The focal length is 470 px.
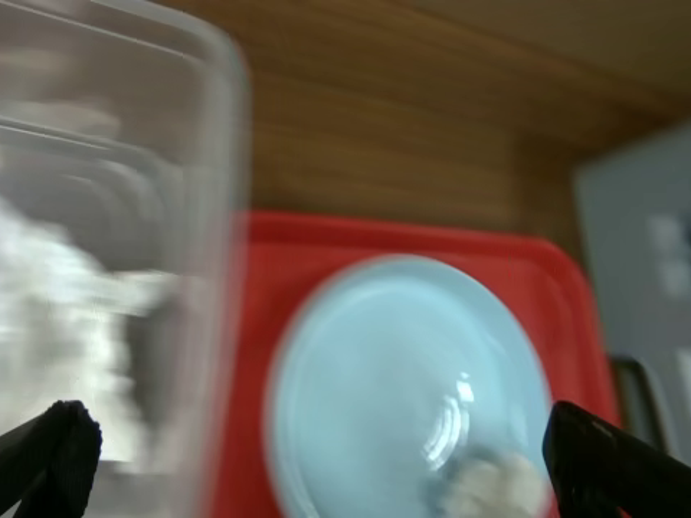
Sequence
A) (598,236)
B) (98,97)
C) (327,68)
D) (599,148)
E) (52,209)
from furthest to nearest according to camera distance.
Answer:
1. (599,148)
2. (598,236)
3. (327,68)
4. (52,209)
5. (98,97)

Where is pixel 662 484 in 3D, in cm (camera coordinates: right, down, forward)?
(4.3, 3.1, 6.5)

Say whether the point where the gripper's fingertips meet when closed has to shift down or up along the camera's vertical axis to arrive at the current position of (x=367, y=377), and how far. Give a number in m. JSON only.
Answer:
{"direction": "down", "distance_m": 0.035}

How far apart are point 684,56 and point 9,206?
0.58 m

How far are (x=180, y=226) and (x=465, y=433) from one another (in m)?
0.21

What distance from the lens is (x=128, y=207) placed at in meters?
0.23

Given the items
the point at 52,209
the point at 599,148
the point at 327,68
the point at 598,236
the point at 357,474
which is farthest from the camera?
the point at 599,148

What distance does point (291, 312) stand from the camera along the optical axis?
26.4 cm

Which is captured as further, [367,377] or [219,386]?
[367,377]

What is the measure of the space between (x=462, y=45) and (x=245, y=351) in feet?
1.02

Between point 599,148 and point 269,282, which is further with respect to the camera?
point 599,148

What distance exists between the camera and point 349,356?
0.27m

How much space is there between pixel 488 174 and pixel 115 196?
26.7 cm

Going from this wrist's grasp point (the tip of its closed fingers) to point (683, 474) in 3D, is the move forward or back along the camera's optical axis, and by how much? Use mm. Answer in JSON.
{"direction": "back", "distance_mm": 29}

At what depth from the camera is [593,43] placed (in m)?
0.44

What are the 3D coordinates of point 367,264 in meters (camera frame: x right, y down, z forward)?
(0.012, 0.003, 0.274)

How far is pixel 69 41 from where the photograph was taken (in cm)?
16.8

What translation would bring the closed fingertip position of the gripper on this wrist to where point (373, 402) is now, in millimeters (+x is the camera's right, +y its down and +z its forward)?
(22, 48, 174)

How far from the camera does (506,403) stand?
305 mm

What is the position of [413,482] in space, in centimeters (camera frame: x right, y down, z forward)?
(3.8, 12.7, 26.6)

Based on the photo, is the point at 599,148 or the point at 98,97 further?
the point at 599,148

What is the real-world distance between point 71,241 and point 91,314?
0.06 m

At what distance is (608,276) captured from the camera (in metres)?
0.37

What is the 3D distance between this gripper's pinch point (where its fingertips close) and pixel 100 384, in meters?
0.13

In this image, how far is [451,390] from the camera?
0.959 ft

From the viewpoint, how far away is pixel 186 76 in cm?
18.3

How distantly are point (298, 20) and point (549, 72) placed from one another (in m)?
0.25
